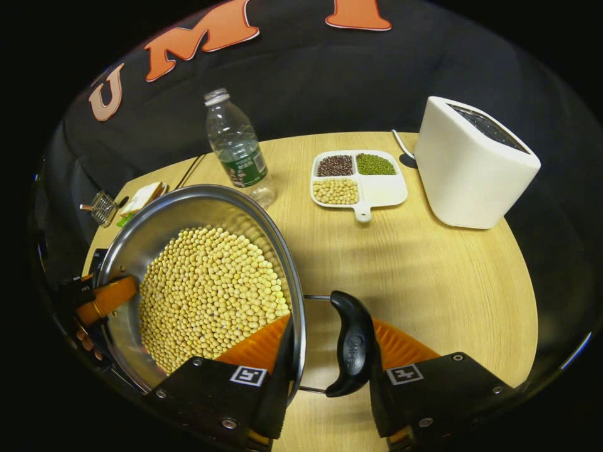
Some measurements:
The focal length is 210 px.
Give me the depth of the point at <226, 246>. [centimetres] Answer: 19.9 cm
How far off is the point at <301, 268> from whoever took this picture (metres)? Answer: 0.199 m
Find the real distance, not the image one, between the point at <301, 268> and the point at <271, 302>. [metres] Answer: 0.054 m
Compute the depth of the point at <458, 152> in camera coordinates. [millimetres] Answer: 135 mm
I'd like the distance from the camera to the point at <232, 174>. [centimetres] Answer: 24.0 cm
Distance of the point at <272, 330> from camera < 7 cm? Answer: no
